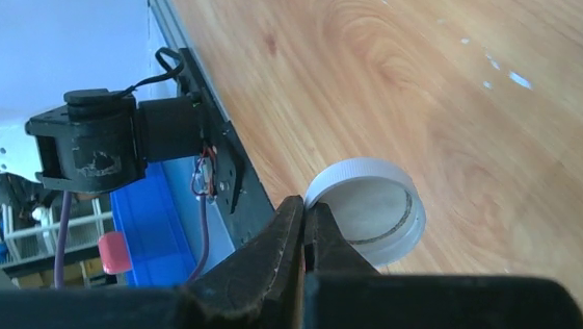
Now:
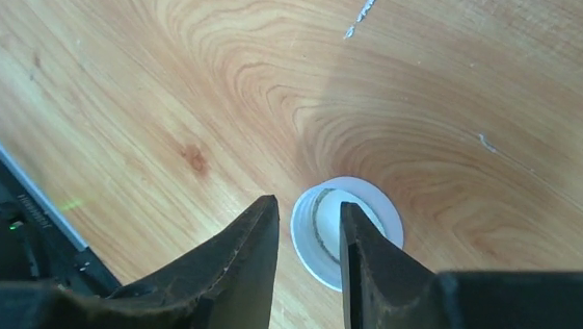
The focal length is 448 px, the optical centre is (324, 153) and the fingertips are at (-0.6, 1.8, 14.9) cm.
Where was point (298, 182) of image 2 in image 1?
[310, 46]
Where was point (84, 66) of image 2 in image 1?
out of view
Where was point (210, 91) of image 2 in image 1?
out of view
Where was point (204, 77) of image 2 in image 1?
out of view
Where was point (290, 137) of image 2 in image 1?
[307, 16]
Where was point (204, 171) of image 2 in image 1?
[274, 50]
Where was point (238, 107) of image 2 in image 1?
[287, 1]
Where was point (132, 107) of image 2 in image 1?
[247, 14]
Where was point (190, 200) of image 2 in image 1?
[269, 73]
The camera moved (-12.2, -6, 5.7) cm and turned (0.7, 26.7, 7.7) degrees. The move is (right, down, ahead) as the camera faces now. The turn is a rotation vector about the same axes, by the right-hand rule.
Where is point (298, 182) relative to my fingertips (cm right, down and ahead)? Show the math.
Same point in image 1: (310, 46)
Lens distortion: small
Without the rotation = (310, 46) rotated by (-0.7, -26.7, -7.7) degrees = (65, 56)
Shift in x = 65 − 298 = -233 px
Pixels from centre = 65 − 324 = -259 px
Depth = (focal length × move right − pixels from centre × move ahead) ÷ shift = (448 × (-12.2) − (-259) × 5.7) ÷ (-233) = (-5465.6 − (-1476.3)) ÷ (-233) = -3989.3 ÷ (-233) = 17.1 cm
Right of the camera = (x − centre x) × depth ÷ focal length = (298 − 324) × 17.1 ÷ 448 = -1.0 cm
Down from the camera = (y − centre y) × depth ÷ focal length = (182 − 153) × 17.1 ÷ 448 = 1.1 cm
From the fingertips = (right, down, depth) − fingertips = (-1.0, 1.1, 17.1) − (-0.6, 1.8, 14.9) = (-0.4, -0.7, 2.2) cm
Between the fingers? no
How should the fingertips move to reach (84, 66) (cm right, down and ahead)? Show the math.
Same point in image 1: out of view, so can't triangulate
Depth by eye ≈ 22.9 cm
Right of the camera = (x − centre x) × depth ÷ focal length = (84 − 324) × 22.9 ÷ 448 = -12.3 cm
Down from the camera = (y − centre y) × depth ÷ focal length = (66 − 153) × 22.9 ÷ 448 = -4.4 cm
From the fingertips = (right, down, depth) − fingertips = (-12.3, -4.4, 22.9) − (-0.6, 1.8, 14.9) = (-11.7, -6.2, 8.0) cm
Between the fingers? no
